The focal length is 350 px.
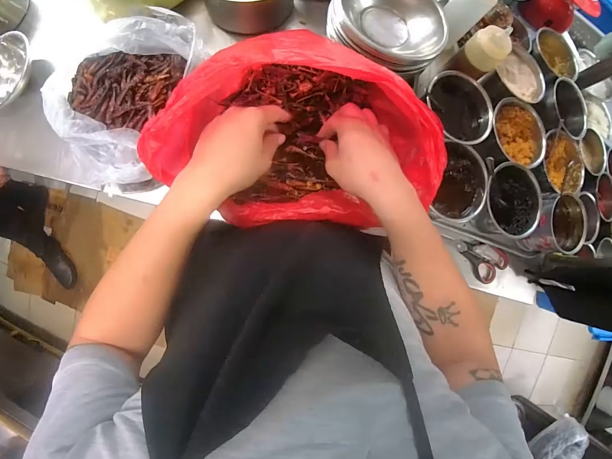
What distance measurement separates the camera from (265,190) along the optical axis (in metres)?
0.442

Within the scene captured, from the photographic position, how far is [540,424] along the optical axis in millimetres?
1043

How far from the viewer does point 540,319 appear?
56.90 inches

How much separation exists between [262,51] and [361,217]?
22.5cm

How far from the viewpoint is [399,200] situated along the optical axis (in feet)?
1.182

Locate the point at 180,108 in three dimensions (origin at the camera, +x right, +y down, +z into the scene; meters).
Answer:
(-0.123, -0.122, 0.318)

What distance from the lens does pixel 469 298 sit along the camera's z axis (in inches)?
14.01

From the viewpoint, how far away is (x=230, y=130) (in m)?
0.344

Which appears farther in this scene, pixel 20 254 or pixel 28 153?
pixel 20 254

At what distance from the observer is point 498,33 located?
371mm

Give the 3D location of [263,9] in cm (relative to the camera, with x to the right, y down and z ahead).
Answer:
(-6.0, -36.5, 49.0)

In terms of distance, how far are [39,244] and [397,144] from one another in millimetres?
1395

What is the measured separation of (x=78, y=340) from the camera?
0.914 feet

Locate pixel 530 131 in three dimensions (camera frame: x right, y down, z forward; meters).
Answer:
(0.398, -0.173, 0.502)

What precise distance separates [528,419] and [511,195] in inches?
46.94

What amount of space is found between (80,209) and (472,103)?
144.5 cm

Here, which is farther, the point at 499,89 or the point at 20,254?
the point at 20,254

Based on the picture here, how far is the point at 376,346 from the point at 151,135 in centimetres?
29.6

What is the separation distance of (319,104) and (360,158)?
0.437 ft

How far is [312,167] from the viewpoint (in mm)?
457
